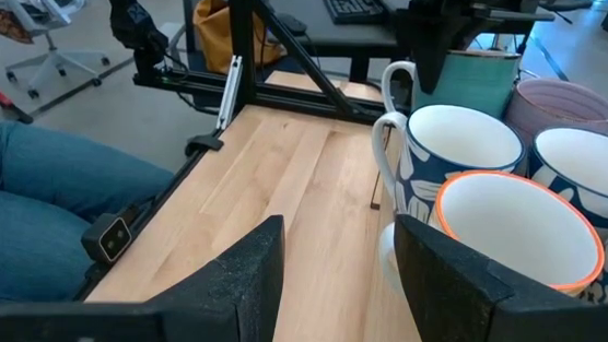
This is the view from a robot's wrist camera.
1. Which has the larger depth value, the point at (605, 54) or the point at (24, 65)?
(a) the point at (605, 54)
(b) the point at (24, 65)
a
2. camera to the point at (163, 313) distance pls
(a) 28.0 centimetres
(b) 14.1 centimetres
(c) 7.1 centimetres
(d) 3.6 centimetres
d
3. How far off is the point at (33, 55) from whoever took this picture?
(a) 151.9 centimetres
(b) 616.7 centimetres
(c) 306.1 centimetres
(d) 1242.3 centimetres
c
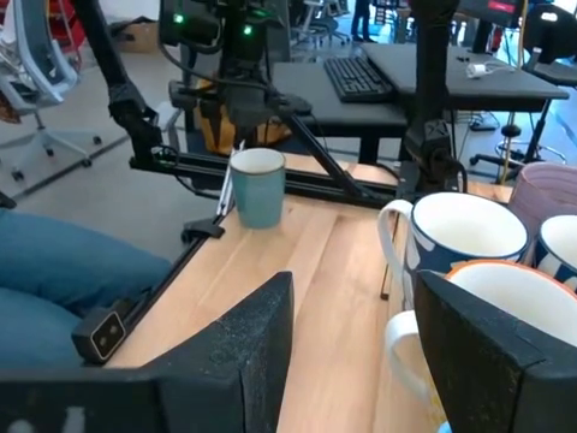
4. Which has the larger depth value, the point at (262, 333) or the point at (280, 195)?
(a) the point at (280, 195)
(b) the point at (262, 333)
a
5. camera to the point at (476, 63) distance pls
(a) 208.7 centimetres
(b) 71.0 centimetres
(c) 357.8 centimetres
(d) 121.8 centimetres
d
6. How far off is the point at (131, 217) from whoever took this picture?
(a) 230.2 centimetres
(b) 134.8 centimetres
(c) 393.1 centimetres
(d) 78.9 centimetres
a
